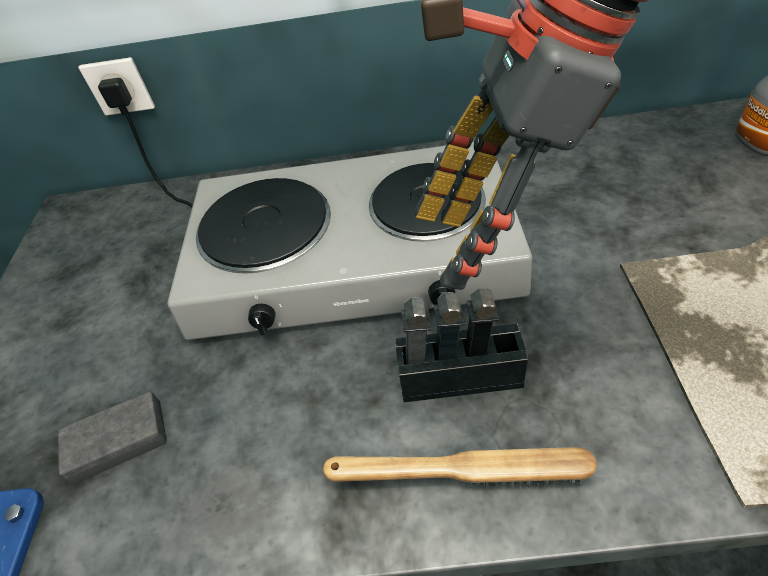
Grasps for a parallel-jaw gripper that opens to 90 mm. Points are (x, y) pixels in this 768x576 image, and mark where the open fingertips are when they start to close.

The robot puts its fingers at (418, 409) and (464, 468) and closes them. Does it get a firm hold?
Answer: No

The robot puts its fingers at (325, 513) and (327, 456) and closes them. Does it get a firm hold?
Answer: No

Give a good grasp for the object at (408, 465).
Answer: [[441, 453], [487, 506]]

